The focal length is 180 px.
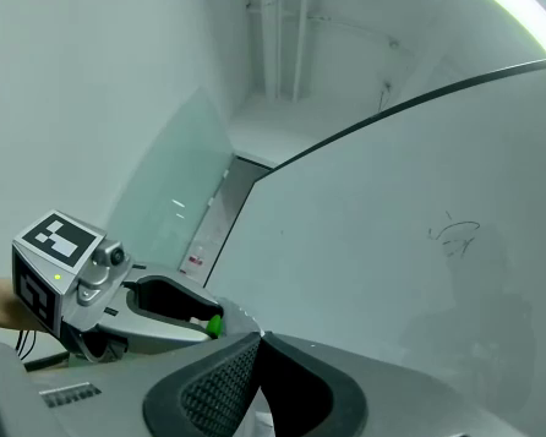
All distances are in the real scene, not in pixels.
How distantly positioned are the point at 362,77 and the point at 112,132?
104.80 inches

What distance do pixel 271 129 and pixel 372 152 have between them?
2176mm

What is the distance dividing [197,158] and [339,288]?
1.703 meters

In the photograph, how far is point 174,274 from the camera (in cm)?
18.5

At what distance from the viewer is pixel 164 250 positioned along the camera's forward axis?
1.461 metres

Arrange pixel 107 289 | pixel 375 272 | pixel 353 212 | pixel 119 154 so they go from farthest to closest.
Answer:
pixel 119 154
pixel 353 212
pixel 375 272
pixel 107 289

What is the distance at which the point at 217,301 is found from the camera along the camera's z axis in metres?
0.176

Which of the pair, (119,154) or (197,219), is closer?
(119,154)

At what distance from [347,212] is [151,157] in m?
1.397

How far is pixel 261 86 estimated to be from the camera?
2.475 metres

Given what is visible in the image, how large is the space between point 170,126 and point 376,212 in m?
1.526

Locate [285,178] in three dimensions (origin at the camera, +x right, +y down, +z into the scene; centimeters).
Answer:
(4.0, -12.6, 57.1)

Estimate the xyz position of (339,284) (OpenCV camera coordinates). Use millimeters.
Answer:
(88, 85, 224)

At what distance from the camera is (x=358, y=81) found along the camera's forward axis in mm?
2008

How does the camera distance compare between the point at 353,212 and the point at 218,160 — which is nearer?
the point at 353,212

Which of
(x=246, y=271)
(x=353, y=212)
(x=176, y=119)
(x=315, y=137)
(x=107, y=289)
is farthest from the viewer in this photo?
(x=315, y=137)

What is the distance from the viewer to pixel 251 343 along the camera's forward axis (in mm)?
88

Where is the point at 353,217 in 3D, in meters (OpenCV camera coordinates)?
(0.121, -0.003, 0.269)

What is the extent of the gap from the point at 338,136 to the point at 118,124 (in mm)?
1257

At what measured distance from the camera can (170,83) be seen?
114.6 cm

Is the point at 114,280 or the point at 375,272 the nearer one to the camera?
the point at 114,280

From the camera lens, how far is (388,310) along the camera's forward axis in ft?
0.519

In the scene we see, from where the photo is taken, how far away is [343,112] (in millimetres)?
2381
